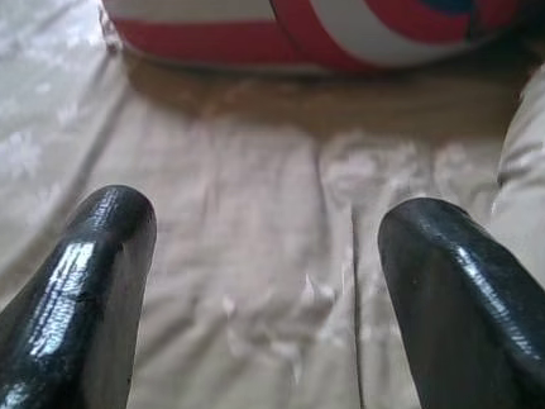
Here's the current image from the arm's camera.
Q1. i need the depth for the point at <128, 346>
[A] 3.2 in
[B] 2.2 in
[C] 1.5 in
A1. A

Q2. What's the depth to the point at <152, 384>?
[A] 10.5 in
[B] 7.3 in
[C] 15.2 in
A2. C

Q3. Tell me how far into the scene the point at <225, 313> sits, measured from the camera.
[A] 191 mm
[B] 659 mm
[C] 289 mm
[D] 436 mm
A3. D

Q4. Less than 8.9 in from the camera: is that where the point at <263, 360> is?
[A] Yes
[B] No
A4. B

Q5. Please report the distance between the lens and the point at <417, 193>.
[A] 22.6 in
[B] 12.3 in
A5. A

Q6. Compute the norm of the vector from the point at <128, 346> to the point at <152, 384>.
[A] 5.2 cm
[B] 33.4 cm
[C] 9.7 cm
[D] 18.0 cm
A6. B

